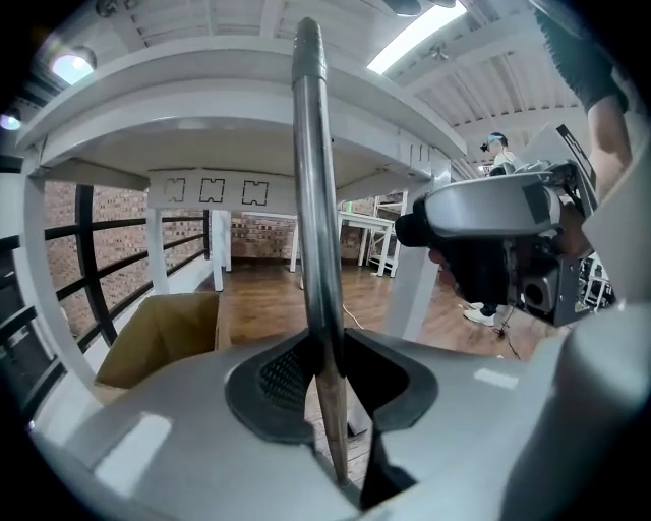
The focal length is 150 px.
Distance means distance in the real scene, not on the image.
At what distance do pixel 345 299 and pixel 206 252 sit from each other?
151.5 cm

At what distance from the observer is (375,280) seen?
5.835 ft

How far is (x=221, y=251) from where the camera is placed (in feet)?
4.680

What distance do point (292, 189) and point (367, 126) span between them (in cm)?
33.9

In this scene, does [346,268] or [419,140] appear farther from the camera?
[346,268]

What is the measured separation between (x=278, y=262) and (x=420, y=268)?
190.9 cm

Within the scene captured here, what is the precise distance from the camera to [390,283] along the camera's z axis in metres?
1.710

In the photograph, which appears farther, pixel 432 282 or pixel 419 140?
pixel 432 282

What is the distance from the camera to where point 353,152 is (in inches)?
5.97

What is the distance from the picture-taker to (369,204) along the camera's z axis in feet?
7.478

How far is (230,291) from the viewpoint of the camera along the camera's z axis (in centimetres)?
107.4

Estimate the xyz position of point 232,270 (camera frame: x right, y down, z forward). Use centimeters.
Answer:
(-103.1, 13.3, 149.9)

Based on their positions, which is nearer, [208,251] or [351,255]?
[208,251]

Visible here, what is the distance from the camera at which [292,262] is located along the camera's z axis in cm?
168.1

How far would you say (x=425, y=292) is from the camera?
0.702ft

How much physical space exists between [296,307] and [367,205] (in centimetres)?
190.2

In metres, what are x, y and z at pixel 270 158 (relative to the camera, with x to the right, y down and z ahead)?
(-0.123, -0.212, 0.282)

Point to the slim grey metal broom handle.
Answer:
[311, 203]

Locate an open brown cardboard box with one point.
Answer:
(164,331)
